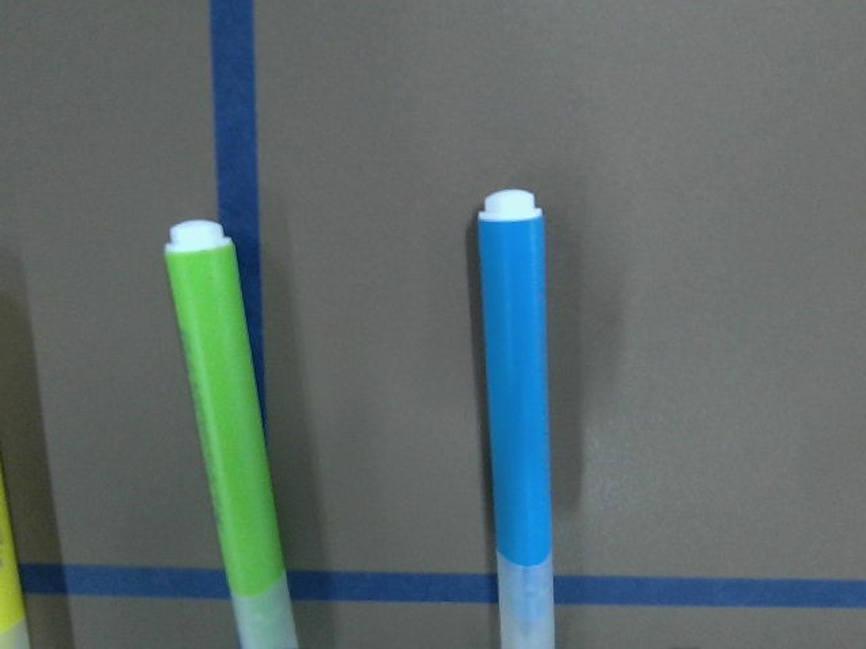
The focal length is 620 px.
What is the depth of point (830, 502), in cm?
18.3
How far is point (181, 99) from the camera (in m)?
0.150
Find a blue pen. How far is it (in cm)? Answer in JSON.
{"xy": [509, 219], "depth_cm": 14.5}
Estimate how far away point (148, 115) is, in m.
0.150
